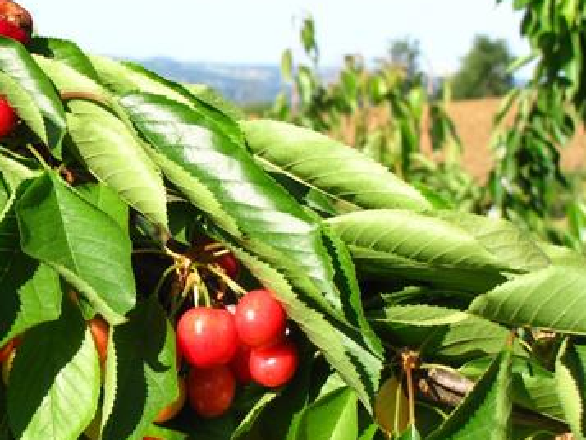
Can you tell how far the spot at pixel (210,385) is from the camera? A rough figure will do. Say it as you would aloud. six hundred forty-five millimetres
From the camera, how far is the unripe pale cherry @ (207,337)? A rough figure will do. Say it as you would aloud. six hundred eighteen millimetres
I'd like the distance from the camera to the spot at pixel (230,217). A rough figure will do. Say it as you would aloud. five hundred ninety-eight millimetres
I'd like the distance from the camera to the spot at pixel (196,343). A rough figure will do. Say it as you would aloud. six hundred twenty-one millimetres
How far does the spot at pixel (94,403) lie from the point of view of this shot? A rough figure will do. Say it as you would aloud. six hundred one millimetres
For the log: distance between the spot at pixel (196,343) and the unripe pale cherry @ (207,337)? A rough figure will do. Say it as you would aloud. six millimetres
